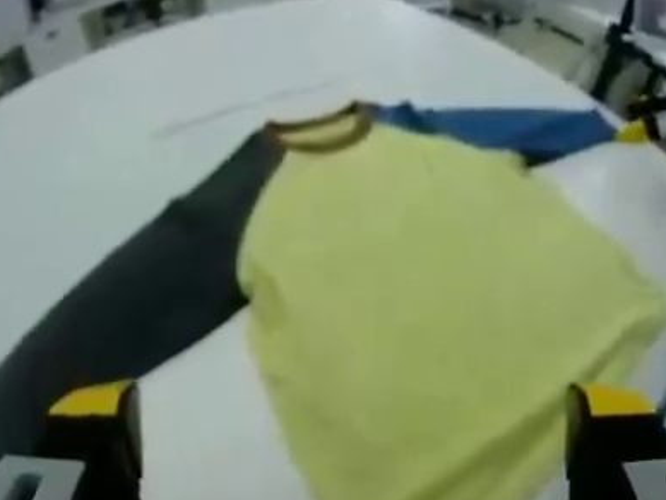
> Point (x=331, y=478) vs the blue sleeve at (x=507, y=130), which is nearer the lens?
point (x=331, y=478)
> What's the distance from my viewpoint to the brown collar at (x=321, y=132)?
approximately 16.1 inches
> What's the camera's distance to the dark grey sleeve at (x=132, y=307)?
approximately 10.4 inches
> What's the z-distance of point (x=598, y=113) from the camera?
approximately 19.3 inches
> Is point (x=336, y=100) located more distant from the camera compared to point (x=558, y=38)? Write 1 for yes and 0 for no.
0
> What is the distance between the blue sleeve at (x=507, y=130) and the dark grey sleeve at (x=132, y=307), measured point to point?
approximately 18.7 inches
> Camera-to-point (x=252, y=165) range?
approximately 14.5 inches
